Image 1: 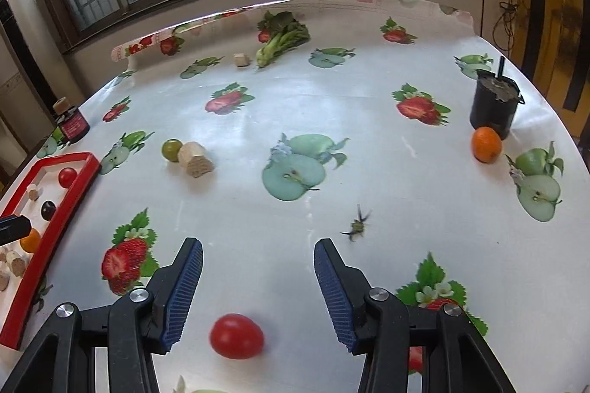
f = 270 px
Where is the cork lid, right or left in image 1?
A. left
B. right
A. left
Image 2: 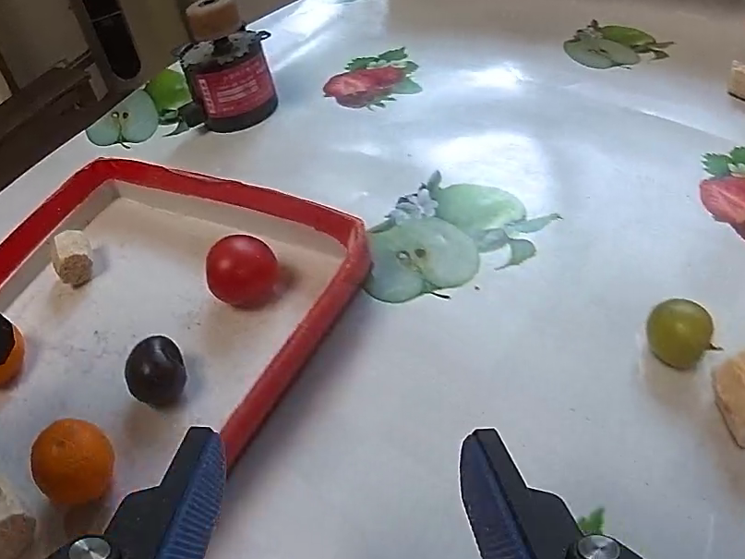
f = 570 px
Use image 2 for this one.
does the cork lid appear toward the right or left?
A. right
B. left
B. left
